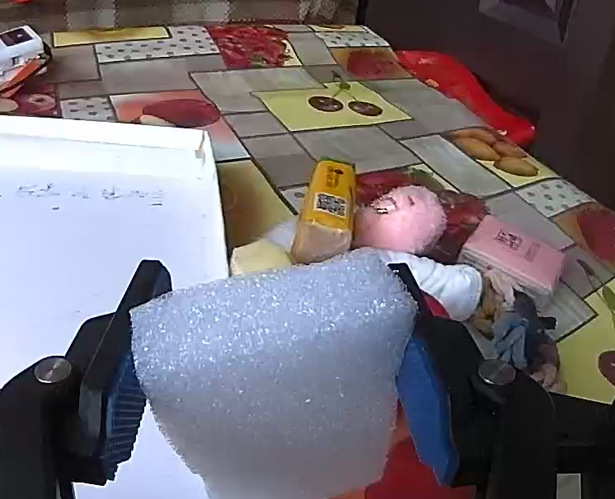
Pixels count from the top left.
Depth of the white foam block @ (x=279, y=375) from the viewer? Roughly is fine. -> ~10 centimeters
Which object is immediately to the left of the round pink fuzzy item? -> The yellow pack with a QR code
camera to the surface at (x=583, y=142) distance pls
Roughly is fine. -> ~62 centimeters
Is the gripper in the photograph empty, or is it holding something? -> The gripper is holding an object between its jaws.
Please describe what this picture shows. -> A gripper with black and blue jaws holds a piece of white foam above a surface covered with a colourful fruit-patterned cloth, with a white tray-like container on the left and several small items, including a yellow pack, a pink plush item and a pink pack, clustered behind the foam.
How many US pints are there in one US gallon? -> There are eight US pints in one US gallon.
